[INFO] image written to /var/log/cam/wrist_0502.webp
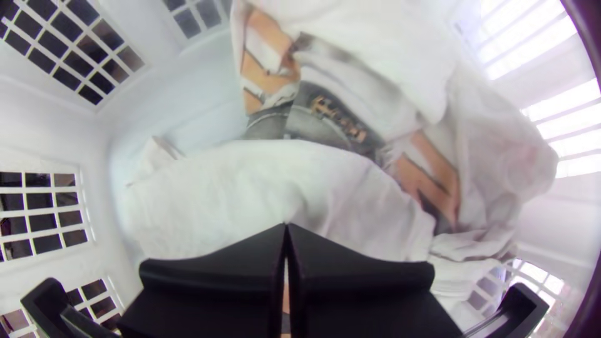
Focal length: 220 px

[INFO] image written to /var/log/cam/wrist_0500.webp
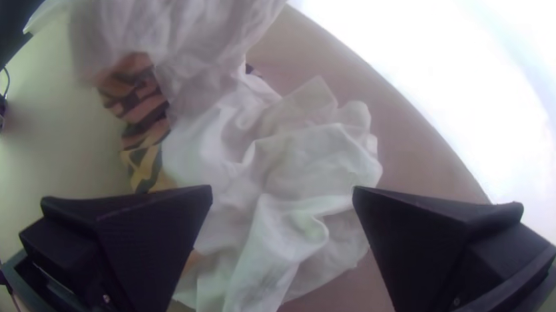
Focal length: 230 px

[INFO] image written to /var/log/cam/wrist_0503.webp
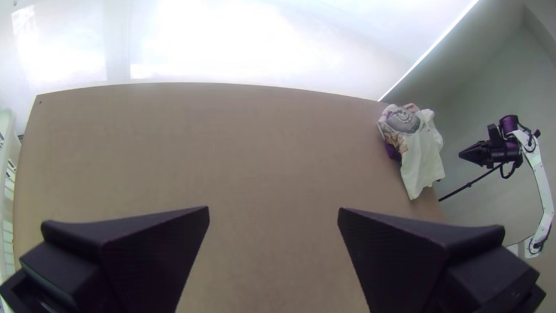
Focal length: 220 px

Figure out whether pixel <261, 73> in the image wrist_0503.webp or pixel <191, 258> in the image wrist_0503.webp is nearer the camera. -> pixel <191, 258> in the image wrist_0503.webp
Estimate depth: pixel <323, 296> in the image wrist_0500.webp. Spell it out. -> two hundred two millimetres
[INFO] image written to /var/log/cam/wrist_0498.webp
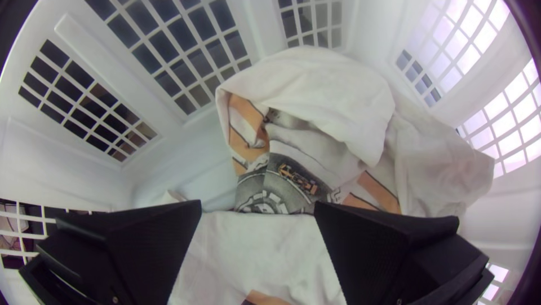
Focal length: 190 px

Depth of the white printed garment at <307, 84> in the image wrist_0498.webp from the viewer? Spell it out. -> one hundred eighty-seven millimetres
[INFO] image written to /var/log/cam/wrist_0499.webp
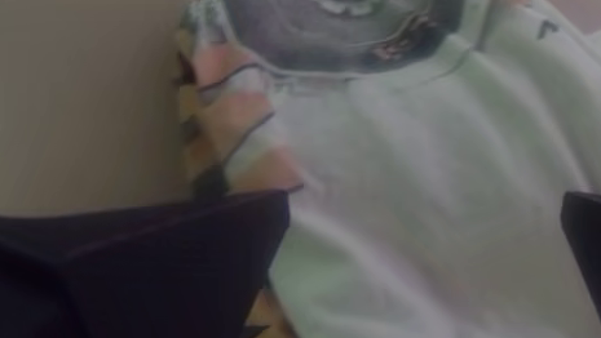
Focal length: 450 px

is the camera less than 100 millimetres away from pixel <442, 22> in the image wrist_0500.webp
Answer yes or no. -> no
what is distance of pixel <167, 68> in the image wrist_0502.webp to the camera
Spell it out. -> one hundred seventy-one millimetres
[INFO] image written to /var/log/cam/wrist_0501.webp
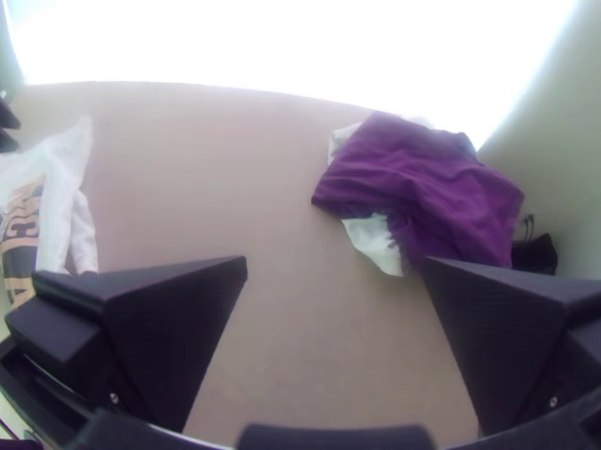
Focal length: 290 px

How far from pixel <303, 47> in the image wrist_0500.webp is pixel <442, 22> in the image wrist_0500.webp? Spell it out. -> three hundred thirty-five millimetres
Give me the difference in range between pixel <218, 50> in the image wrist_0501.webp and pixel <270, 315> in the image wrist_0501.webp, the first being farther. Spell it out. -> three hundred thirty-nine millimetres
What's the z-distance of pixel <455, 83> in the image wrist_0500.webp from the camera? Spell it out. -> three hundred ninety millimetres
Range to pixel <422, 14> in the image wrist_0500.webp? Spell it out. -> three hundred fifty-eight millimetres
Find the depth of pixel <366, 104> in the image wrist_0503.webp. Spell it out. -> seven hundred eighty-three millimetres
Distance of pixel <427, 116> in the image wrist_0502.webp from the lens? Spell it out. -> one hundred thirty-two millimetres
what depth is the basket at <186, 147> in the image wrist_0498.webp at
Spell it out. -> two hundred forty-six millimetres
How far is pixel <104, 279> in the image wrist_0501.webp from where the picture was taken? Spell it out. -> fifty-six millimetres
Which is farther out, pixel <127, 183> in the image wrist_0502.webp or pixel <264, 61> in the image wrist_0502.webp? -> pixel <127, 183> in the image wrist_0502.webp
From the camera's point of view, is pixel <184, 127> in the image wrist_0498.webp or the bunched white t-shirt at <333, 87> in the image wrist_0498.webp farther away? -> pixel <184, 127> in the image wrist_0498.webp
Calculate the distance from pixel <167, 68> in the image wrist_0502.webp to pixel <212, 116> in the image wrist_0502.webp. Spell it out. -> seventy-three millimetres
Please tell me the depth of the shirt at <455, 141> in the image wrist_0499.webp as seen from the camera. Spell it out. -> one hundred sixty-seven millimetres
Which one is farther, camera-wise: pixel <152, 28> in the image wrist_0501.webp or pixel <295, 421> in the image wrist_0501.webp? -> pixel <152, 28> in the image wrist_0501.webp
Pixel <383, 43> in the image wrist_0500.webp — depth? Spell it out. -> four hundred forty-seven millimetres
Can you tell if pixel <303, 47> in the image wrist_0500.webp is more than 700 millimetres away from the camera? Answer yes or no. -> no
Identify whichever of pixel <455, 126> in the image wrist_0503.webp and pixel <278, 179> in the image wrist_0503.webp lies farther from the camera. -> pixel <455, 126> in the image wrist_0503.webp
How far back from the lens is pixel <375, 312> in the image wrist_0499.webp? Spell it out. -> one hundred forty-five millimetres
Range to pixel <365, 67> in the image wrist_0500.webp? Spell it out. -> three hundred twenty-two millimetres
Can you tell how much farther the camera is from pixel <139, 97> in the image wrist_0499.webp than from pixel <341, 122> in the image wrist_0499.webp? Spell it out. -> sixty-four millimetres
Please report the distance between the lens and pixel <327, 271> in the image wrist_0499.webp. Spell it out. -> one hundred forty-six millimetres
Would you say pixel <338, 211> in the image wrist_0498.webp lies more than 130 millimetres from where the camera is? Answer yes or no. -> no
